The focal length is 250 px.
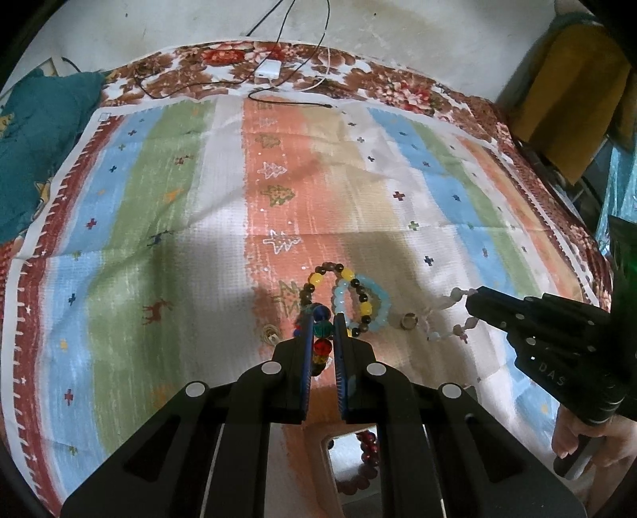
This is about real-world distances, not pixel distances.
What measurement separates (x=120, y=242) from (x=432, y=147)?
0.666 m

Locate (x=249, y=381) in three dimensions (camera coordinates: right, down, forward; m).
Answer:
(-0.023, 0.037, 0.068)

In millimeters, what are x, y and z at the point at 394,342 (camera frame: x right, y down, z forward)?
(77, 85, 244)

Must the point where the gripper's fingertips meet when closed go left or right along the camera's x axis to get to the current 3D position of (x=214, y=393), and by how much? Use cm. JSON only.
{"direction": "left", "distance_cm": 3.5}

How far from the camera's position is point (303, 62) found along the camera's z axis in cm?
58.8

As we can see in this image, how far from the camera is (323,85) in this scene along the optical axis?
0.553 meters

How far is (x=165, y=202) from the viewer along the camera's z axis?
0.863 feet

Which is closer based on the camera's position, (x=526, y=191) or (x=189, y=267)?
(x=189, y=267)

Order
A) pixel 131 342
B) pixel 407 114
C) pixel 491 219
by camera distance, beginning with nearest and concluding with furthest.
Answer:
pixel 131 342 → pixel 491 219 → pixel 407 114

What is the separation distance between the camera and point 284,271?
25.6 centimetres

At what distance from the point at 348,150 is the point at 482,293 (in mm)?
353

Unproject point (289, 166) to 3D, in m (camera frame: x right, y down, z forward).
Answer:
(-0.051, -0.148, 0.351)

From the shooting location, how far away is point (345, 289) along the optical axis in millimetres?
259

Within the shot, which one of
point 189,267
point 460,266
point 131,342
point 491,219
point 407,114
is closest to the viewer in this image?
point 131,342

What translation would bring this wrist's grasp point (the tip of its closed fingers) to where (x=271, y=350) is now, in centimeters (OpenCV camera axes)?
(-4.7, 4.5, 8.0)

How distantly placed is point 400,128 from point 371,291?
475 millimetres

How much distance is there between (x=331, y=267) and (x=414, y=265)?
118 mm

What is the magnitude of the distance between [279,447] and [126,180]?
1.297ft

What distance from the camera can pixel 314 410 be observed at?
0.624ft

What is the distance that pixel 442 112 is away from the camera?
27.88 inches

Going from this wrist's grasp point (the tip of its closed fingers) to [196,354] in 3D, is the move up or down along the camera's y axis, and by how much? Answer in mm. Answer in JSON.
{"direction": "down", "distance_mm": 47}

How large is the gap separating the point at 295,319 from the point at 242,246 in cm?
10.0

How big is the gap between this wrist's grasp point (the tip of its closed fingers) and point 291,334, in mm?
103

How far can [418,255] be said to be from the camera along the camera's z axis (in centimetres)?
31.5

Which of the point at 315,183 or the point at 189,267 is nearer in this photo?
the point at 189,267

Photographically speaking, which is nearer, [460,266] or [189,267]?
[189,267]

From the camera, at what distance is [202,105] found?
39.7 centimetres
